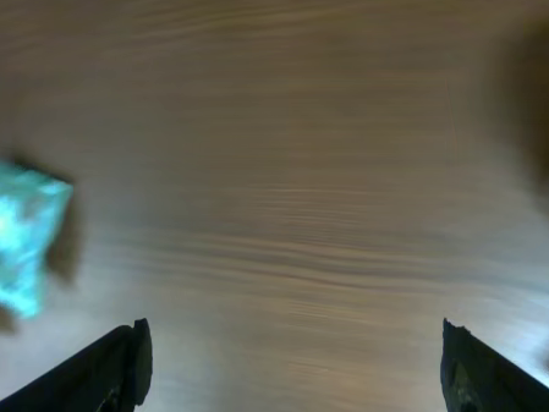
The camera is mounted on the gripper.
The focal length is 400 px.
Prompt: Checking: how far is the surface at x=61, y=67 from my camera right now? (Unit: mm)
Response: Roughly 315 mm.

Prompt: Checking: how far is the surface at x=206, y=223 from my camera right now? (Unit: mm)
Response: Roughly 307 mm.

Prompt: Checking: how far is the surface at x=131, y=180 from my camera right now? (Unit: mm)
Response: Roughly 320 mm.

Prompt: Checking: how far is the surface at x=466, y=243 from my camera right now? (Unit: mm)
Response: Roughly 246 mm.

